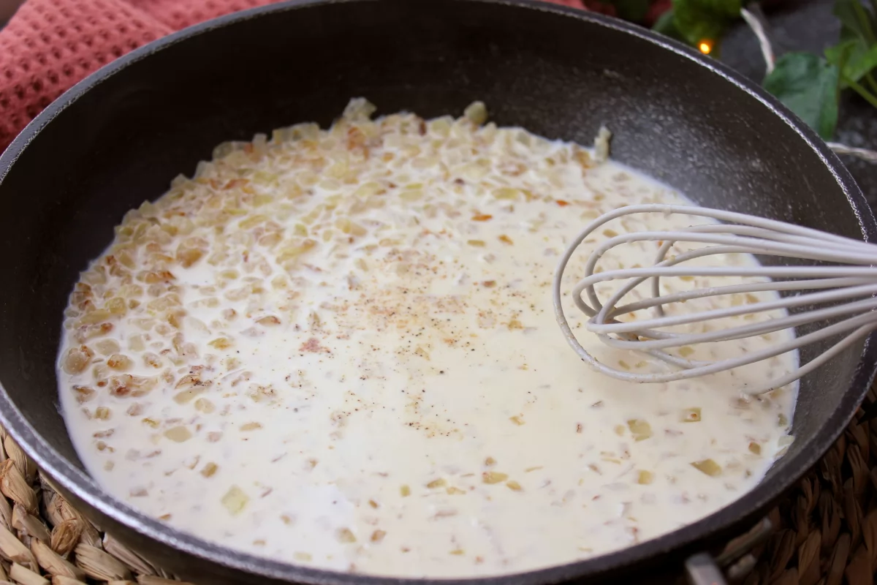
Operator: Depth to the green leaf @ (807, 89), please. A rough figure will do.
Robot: Depth: 52 cm.
